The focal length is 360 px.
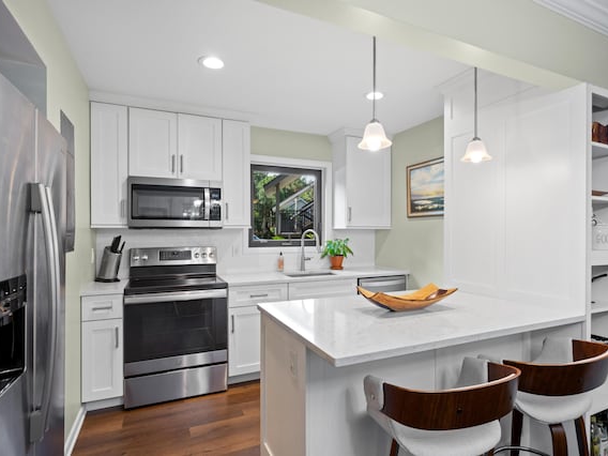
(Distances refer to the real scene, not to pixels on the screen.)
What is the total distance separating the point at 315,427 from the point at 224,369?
68.1 inches

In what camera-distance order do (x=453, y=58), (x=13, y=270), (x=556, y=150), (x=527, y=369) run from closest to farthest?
(x=13, y=270) < (x=527, y=369) < (x=453, y=58) < (x=556, y=150)

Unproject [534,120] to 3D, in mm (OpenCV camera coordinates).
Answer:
(1368, -637, 2102)

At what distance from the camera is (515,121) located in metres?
2.21

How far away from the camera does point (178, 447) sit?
2.24 meters

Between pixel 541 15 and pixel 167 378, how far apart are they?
3.32 m

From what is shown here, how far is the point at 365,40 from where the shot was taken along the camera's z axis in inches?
82.0

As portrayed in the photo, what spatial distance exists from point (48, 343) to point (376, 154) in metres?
3.52

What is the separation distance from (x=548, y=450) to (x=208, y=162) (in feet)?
10.3

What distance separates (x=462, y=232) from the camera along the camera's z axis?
2.53m

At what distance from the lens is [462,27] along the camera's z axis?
1.51 metres

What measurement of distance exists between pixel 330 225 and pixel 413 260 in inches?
40.0

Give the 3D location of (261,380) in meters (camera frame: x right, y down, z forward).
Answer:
(-0.23, 0.83, 1.97)

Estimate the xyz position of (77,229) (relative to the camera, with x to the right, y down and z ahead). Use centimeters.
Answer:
(-151, 1, 242)

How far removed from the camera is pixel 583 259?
1.86 metres

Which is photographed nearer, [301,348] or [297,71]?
[301,348]

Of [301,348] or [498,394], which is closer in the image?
[498,394]

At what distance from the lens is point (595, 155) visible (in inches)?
86.4

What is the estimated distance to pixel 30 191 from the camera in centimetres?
99

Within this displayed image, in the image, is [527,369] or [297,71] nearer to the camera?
[527,369]

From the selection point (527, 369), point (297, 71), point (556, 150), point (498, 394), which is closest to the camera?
point (498, 394)

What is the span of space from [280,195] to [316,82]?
161 centimetres

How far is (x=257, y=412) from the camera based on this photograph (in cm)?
266
